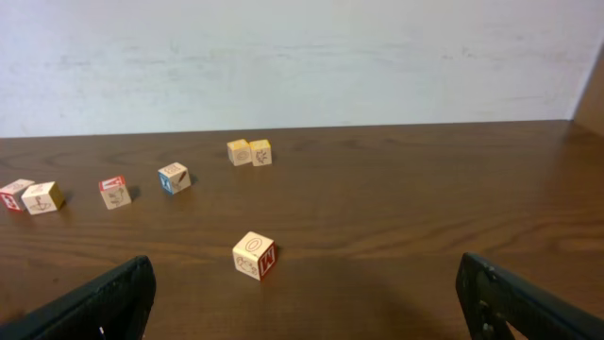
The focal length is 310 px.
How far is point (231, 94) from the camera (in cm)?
56.6
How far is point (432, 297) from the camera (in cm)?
27.4
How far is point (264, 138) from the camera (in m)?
0.568
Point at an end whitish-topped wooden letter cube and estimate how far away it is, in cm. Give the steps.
Location: (42, 198)
Opposite edges: (40, 184), (45, 212)
Apparent size = sqrt((45 - 40)^2 + (212 - 184)^2) = 28 px
Physical size: about 3.7 cm
Distance from the camera = focal length * physical size / apparent size = 310 * 3.7 / 28 = 41.0 cm
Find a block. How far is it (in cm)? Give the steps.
Location: (255, 250)
Opposite edges: (235, 246), (274, 263)
Apparent size = sqrt((274 - 235)^2 + (263 - 246)^2) = 43 px
Physical size: about 4.3 cm
Distance from the camera = focal length * physical size / apparent size = 310 * 4.3 / 43 = 31.0 cm
